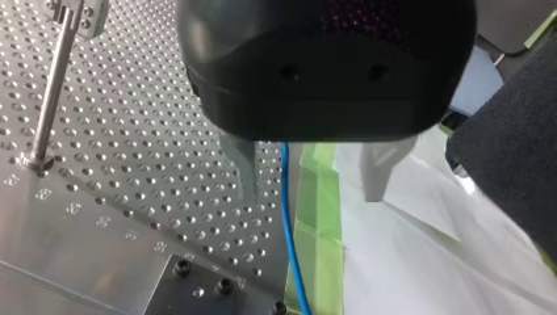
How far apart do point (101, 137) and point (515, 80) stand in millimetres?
760

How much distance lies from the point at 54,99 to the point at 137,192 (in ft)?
0.276

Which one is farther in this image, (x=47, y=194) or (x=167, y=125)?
(x=167, y=125)

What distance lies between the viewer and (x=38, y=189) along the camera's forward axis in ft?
0.836

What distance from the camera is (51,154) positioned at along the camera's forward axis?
28.0cm

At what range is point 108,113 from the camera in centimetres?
34.3

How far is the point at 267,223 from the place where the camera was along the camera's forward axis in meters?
0.339

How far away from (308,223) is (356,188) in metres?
0.121

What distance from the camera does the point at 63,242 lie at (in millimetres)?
237

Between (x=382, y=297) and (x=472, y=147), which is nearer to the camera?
(x=382, y=297)

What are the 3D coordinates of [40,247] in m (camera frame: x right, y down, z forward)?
(-0.138, 0.044, 0.227)

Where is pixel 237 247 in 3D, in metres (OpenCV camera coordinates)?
(-0.035, 0.059, 0.302)

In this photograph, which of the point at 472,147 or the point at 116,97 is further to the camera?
the point at 472,147

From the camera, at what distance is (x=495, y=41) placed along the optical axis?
120.9 cm

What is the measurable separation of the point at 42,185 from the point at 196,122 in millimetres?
167

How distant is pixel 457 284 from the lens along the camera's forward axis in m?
0.435

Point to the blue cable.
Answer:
(287, 217)

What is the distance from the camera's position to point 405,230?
1.513ft
